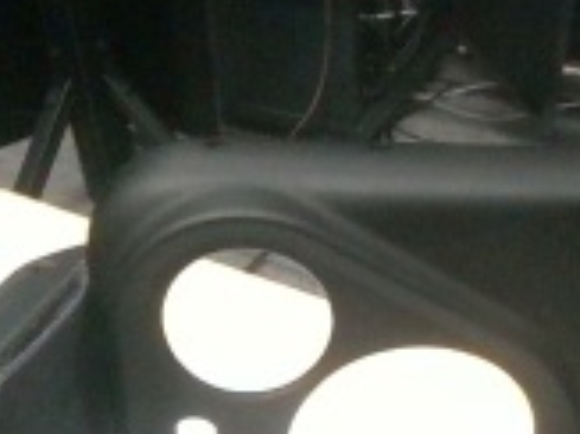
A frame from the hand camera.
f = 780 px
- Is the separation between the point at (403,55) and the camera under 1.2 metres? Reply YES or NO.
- NO
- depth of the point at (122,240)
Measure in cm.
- about 8.0 centimetres
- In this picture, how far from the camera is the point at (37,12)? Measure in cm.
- about 152.0 centimetres
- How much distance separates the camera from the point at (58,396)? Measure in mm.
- about 78 millimetres
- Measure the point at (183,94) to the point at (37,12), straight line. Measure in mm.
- about 309 millimetres
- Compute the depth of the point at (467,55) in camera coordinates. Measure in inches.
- about 86.1 inches
